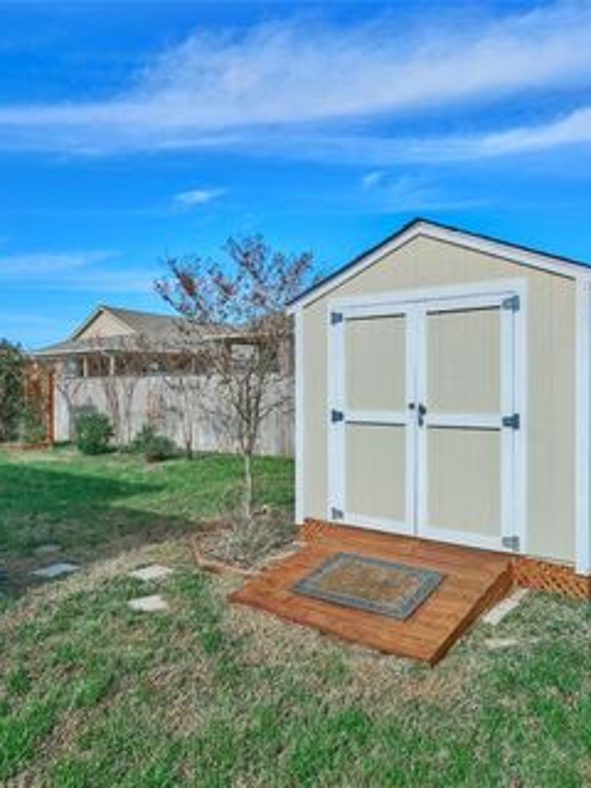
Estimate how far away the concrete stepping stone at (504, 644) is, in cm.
327.9
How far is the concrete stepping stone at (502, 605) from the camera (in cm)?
376.6
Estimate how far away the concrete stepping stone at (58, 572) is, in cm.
469.1
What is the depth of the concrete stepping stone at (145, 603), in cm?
389.1
